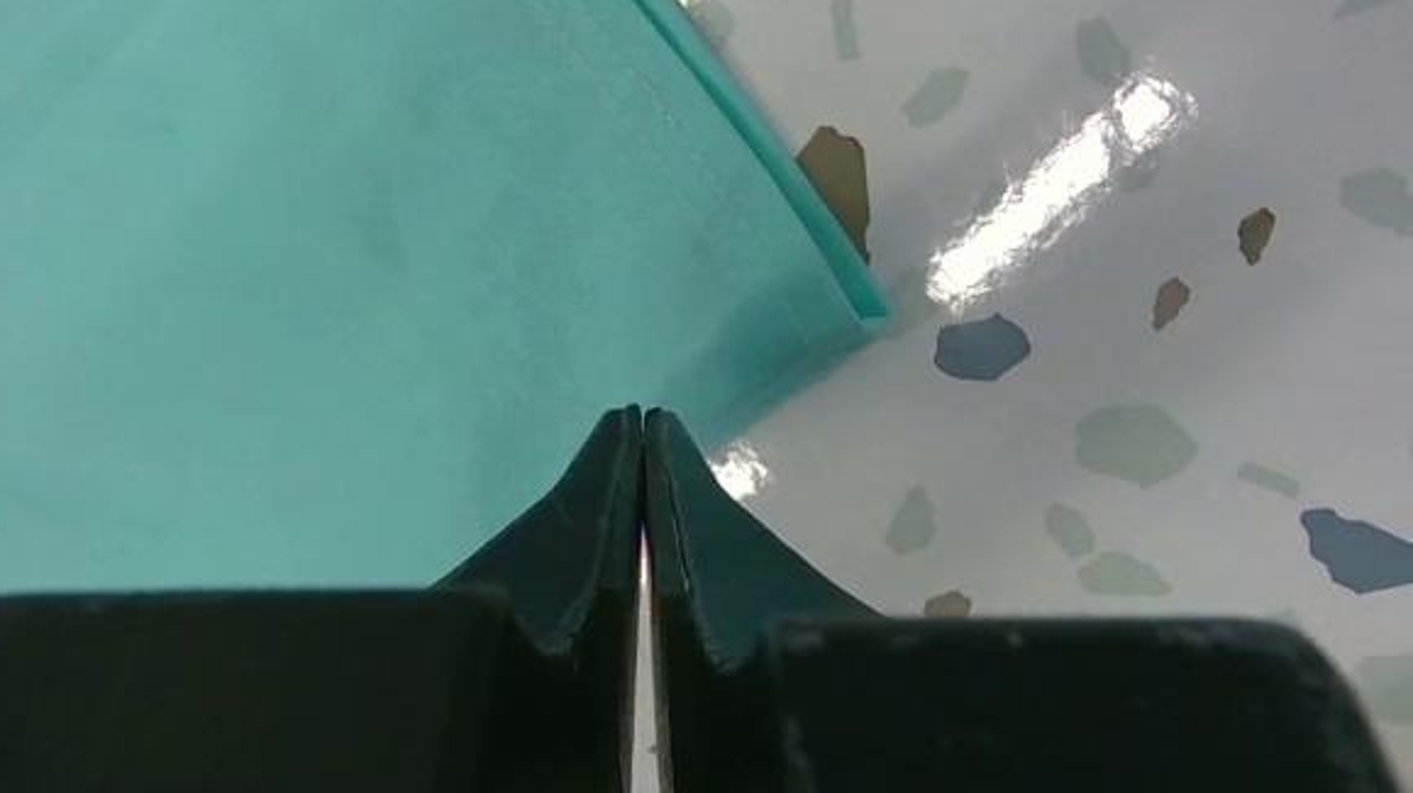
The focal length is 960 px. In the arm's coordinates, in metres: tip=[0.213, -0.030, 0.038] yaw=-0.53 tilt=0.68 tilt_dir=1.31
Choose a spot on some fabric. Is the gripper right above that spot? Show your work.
Fabric: pixel (303, 169)
Where the gripper would land: (681, 378)
Error right in the picture ≈ -0.072 m
Error up in the picture ≈ 0.039 m
Picture right, in the arm's axes = (cos(yaw), sin(yaw)) = (cos(-0.53), sin(-0.53)) = (0.863, -0.506)
Picture up, in the arm's axes = (-sin(yaw), cos(yaw)) = (0.506, 0.863)
Move = error right · picture right + error up · picture up = -0.072 · (0.863, -0.506) + 0.039 · (0.506, 0.863) = (-0.042, 0.070) m
Target = tip + move = (0.213, -0.030) + (-0.042, 0.070) = (0.171, 0.040) m
Distance to move = √((-0.042)² + 0.070²) = 0.082 m
Lined up (within 0.02 m)? 0.082 ≥ 0.02, so no
